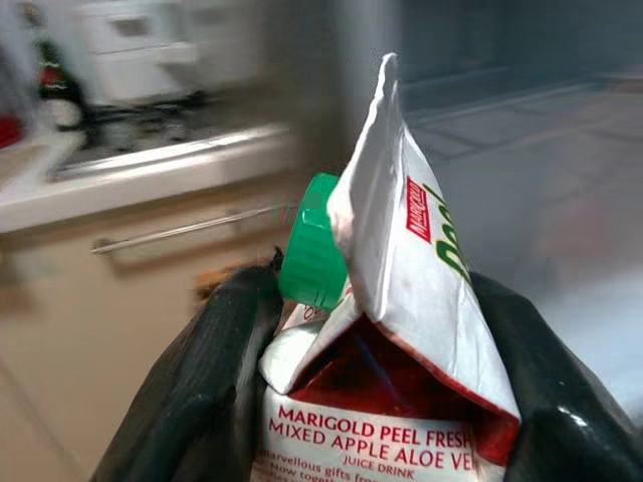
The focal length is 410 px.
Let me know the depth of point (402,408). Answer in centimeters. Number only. 6.3
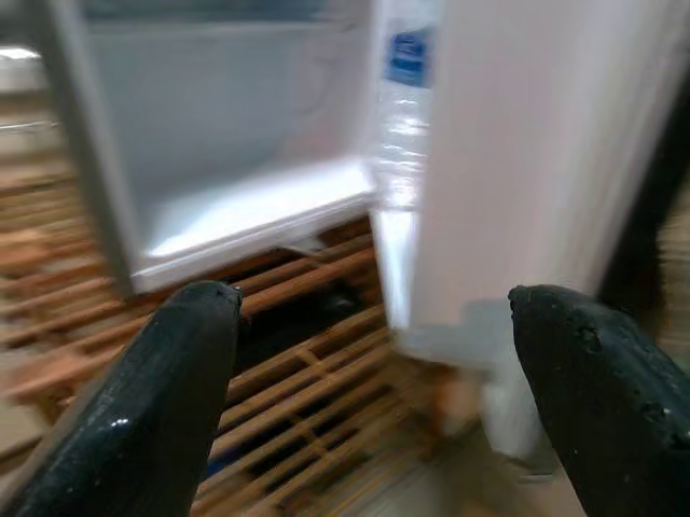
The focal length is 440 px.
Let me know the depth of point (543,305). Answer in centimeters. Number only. 8.7
